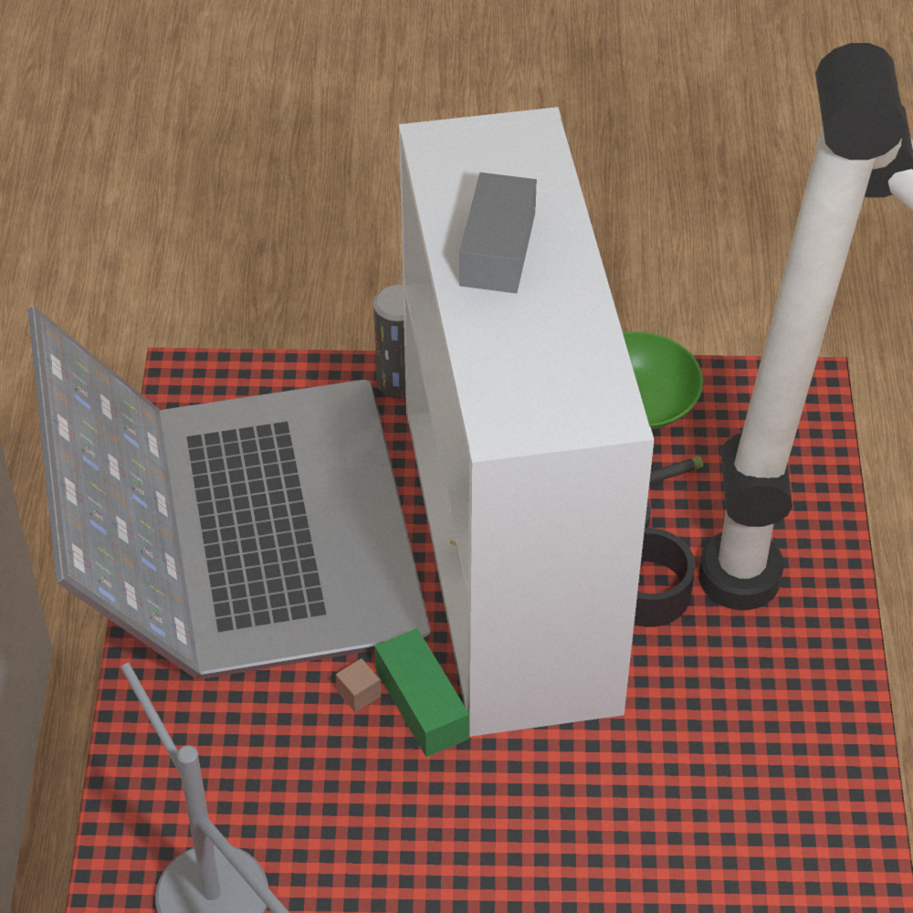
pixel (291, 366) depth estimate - 2.46 m
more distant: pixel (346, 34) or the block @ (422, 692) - Pixel (346, 34)
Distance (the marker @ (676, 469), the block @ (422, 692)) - 0.41 m
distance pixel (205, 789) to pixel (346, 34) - 1.98 m
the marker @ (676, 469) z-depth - 2.35 m
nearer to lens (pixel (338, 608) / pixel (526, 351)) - Pixel (526, 351)
